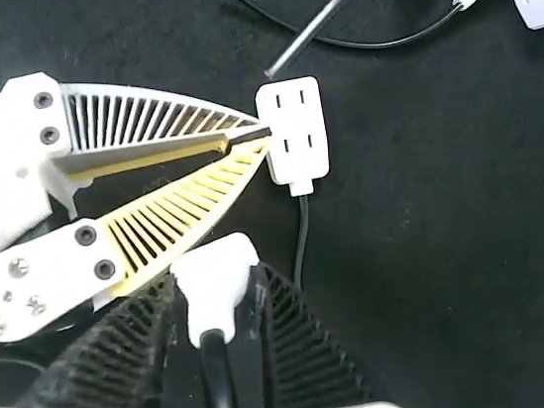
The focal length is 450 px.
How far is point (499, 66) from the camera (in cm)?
24.0
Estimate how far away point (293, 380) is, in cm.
8.9
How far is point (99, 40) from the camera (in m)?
0.227
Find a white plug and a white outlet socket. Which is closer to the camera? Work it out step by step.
White plug: at (214, 272), depth ≈ 12.9 cm
White outlet socket: at (294, 129), depth ≈ 21.7 cm
Compare the depths: 12.9 < 21.7
Closer to the camera: white plug
